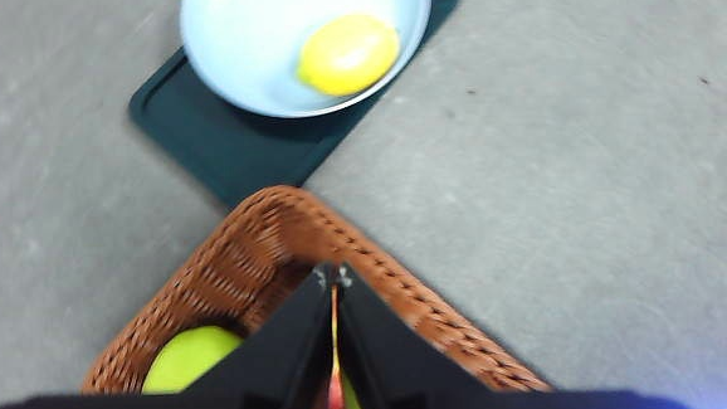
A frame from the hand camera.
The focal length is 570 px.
### Is the breadth of the lemon located at (354, 49) smaller than 90 millimeters?
yes

### For this image, determine the depth of the brown wicker basket.
about 393 millimeters

